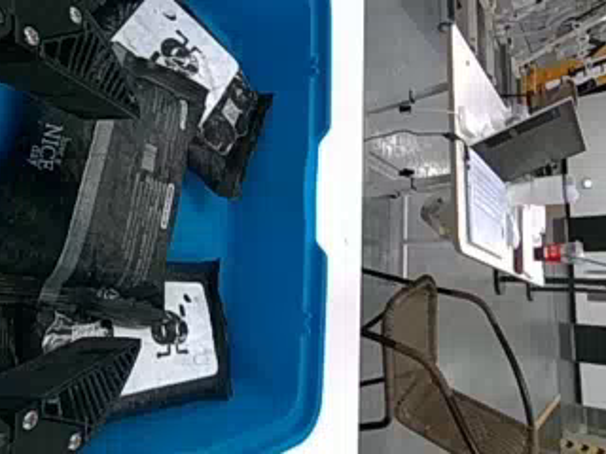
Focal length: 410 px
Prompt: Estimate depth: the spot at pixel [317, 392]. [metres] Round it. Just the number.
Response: 0.26

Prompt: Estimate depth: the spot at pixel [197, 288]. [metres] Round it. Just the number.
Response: 0.25

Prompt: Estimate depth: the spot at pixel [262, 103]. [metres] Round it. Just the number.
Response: 0.30

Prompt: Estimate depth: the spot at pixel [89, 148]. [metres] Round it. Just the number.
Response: 0.18

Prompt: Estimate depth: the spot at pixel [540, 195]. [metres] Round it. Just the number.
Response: 1.31

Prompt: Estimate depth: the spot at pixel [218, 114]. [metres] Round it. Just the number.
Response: 0.26

